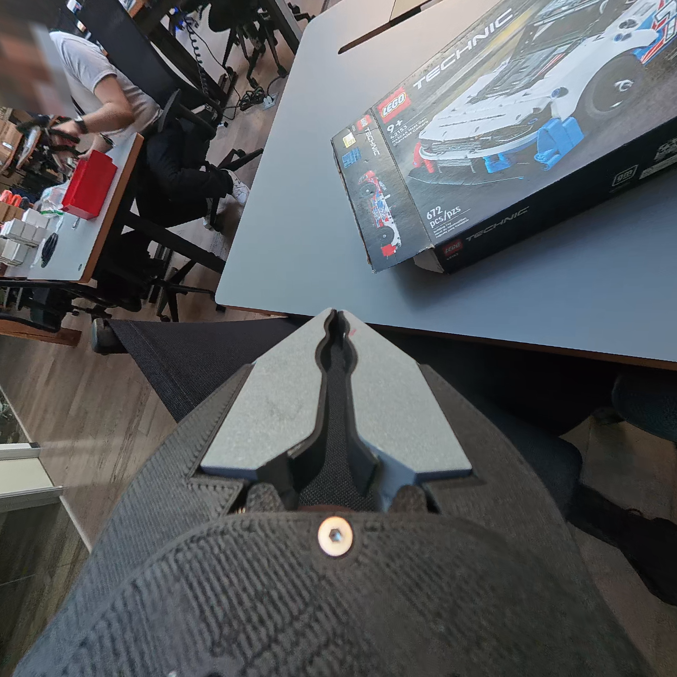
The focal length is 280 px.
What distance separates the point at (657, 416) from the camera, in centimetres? 30.6 cm
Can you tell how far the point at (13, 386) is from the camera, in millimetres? 4339 mm
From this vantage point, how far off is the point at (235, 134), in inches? 97.4 in
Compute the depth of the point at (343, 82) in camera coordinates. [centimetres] 57.8 cm
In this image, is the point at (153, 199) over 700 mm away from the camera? yes
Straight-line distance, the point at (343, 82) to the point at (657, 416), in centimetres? 74.3 cm
